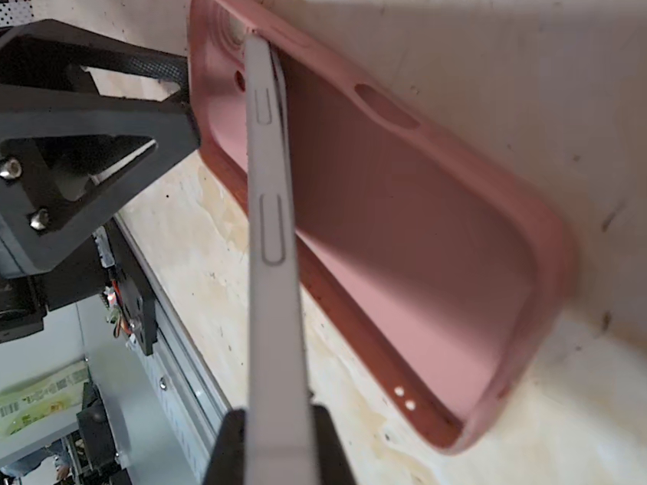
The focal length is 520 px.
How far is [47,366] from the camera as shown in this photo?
3.024 feet

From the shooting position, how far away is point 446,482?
163mm

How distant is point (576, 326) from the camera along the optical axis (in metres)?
0.110

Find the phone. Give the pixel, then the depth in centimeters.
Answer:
[274,266], 8.6 centimeters

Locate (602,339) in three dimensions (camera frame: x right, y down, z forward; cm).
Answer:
(5.2, 1.6, 10.6)

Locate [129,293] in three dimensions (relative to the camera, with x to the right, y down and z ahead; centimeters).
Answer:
(-15.8, 3.7, 41.6)

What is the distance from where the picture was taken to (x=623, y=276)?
9.8 centimetres

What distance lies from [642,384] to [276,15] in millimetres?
127

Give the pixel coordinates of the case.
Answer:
(394, 226)

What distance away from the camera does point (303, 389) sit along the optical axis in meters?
0.076

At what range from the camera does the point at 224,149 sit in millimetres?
202

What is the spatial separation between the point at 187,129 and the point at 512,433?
0.127m

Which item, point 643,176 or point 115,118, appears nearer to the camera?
point 643,176

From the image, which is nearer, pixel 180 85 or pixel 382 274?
pixel 382 274

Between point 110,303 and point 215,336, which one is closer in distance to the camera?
point 215,336

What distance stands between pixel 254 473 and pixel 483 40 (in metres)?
0.083

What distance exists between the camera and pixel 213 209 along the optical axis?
0.248 m

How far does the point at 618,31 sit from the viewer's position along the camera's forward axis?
0.083 metres

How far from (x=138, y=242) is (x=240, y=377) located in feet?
0.531
